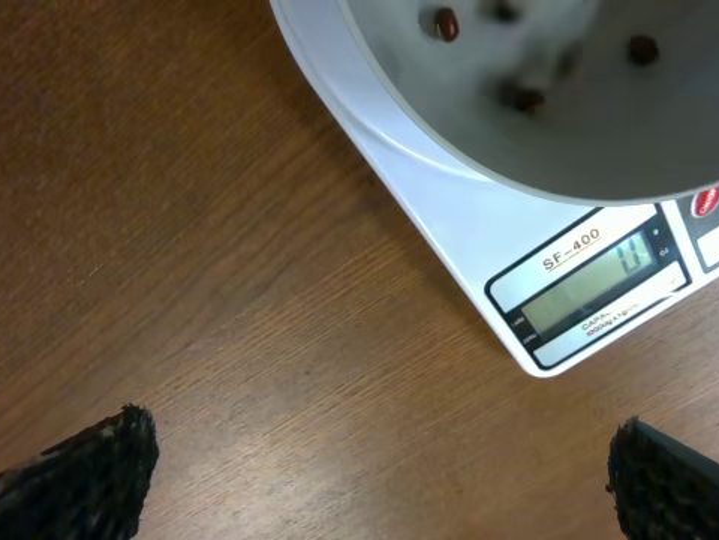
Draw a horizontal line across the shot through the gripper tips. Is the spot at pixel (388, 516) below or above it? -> Below.
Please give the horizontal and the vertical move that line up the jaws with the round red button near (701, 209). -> 4.5 in right, 0.6 in up.
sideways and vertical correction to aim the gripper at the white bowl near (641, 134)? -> 2.4 in right, 2.0 in up.
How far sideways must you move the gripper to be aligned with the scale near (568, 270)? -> 2.6 in right.
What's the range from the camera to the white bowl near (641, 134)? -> 4.7 in.
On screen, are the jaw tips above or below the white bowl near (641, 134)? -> Below.
